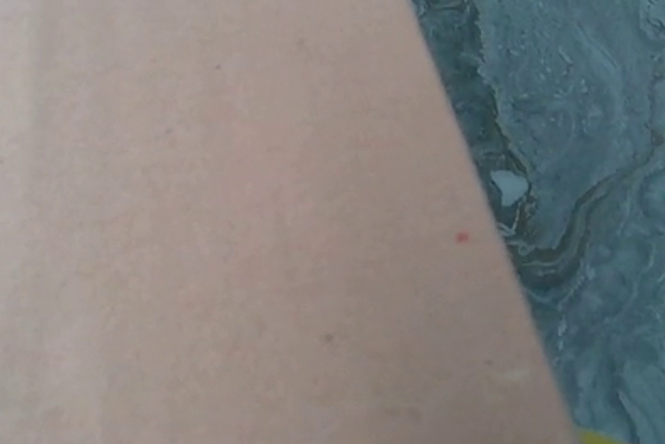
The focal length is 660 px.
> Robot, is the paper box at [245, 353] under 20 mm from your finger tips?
no
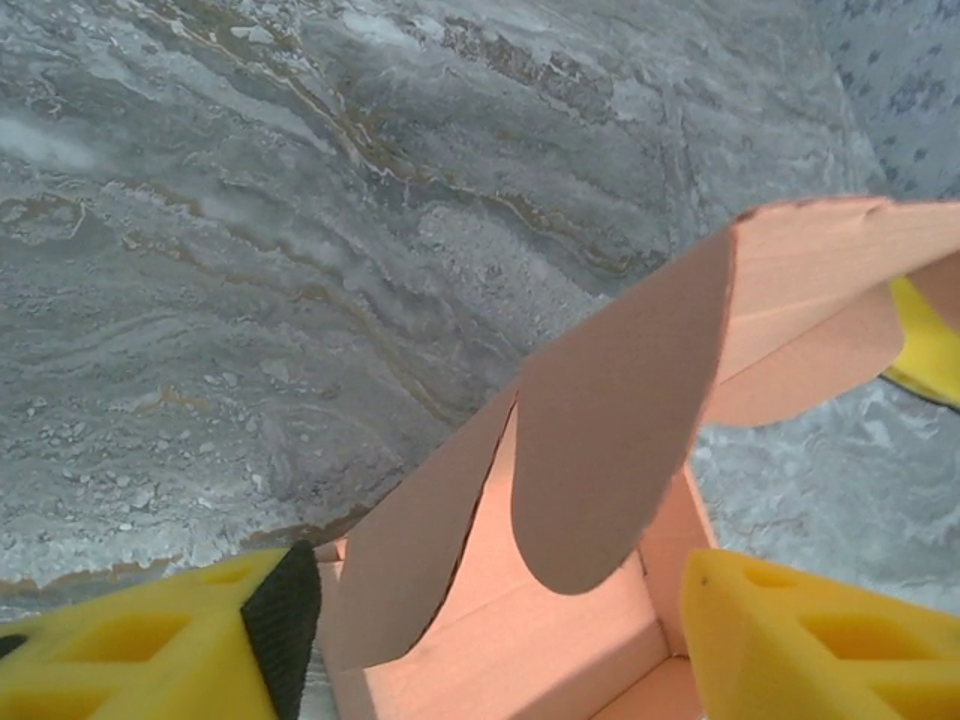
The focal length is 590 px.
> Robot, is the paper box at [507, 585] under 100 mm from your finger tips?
no
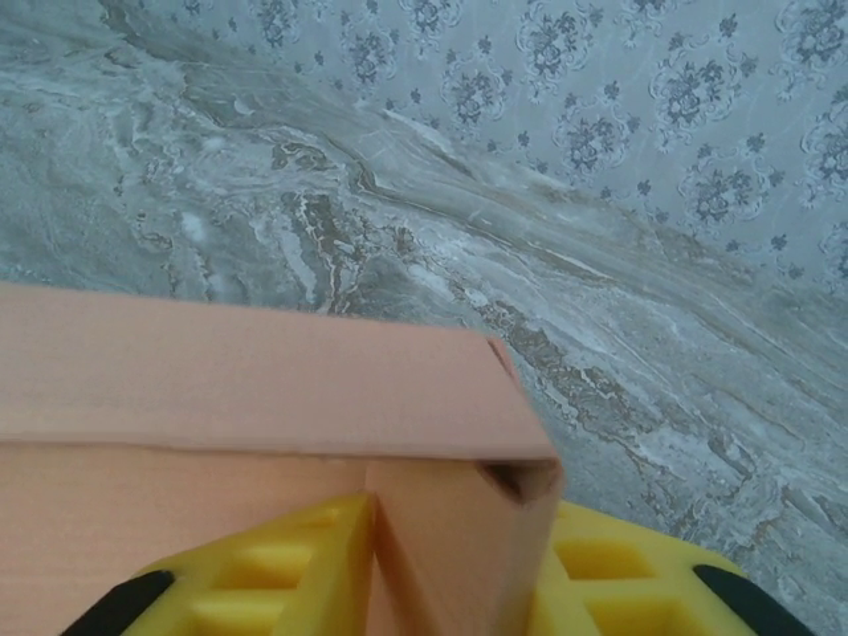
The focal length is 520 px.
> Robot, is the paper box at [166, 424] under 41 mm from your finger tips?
no
